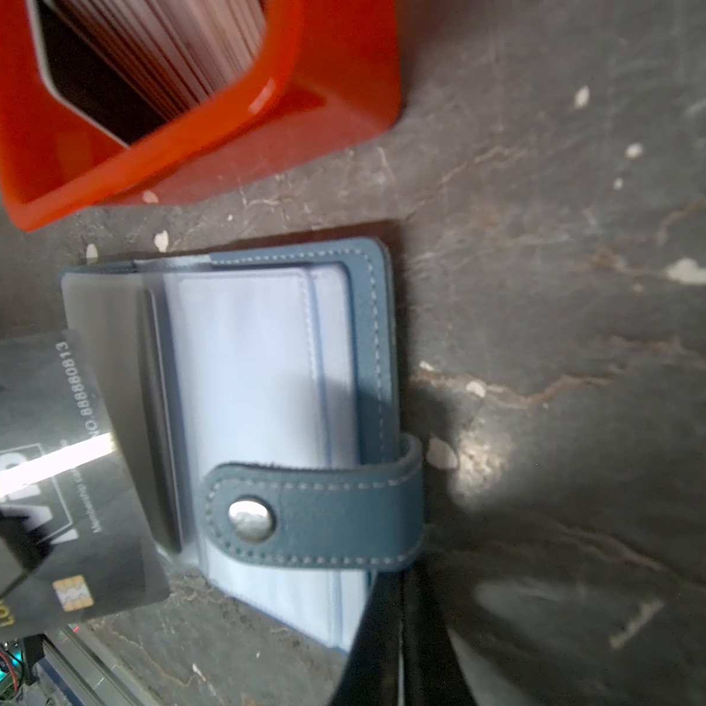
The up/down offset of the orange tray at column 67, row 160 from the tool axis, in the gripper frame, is 8 centimetres up.
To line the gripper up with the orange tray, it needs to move 8 centimetres to the left.
